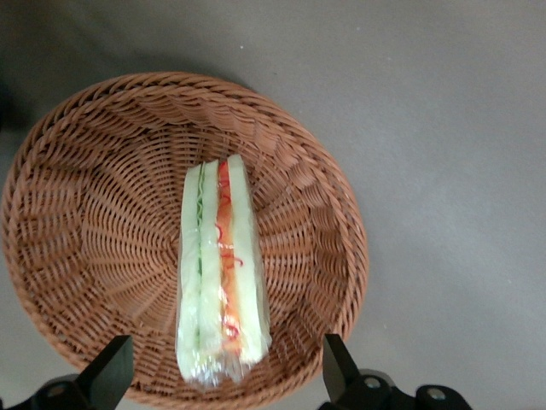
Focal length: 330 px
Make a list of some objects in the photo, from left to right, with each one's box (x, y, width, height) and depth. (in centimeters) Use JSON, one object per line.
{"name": "brown wicker basket", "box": [2, 73, 366, 337], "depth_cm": 28.8}
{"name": "wrapped sandwich", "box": [176, 155, 95, 232], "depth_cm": 19.0}

